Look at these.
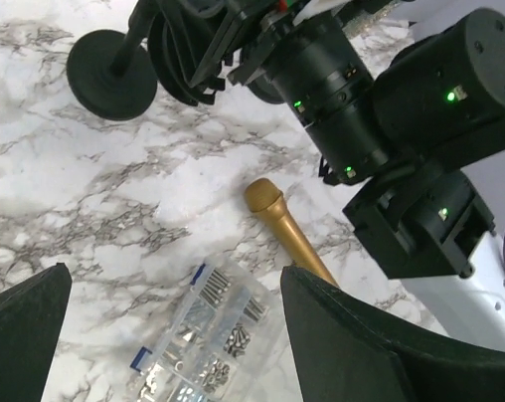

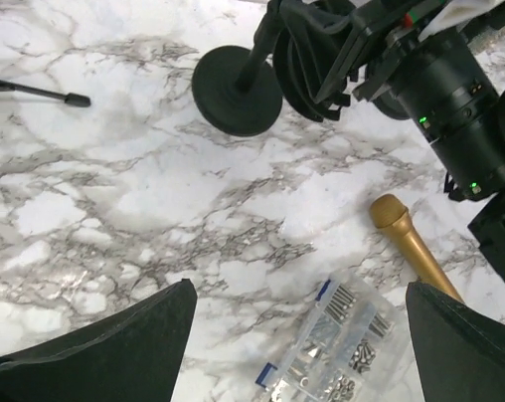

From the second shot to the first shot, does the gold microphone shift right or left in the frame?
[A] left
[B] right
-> A
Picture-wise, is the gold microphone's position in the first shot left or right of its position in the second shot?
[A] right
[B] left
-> B
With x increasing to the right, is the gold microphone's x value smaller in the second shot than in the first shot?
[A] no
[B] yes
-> A
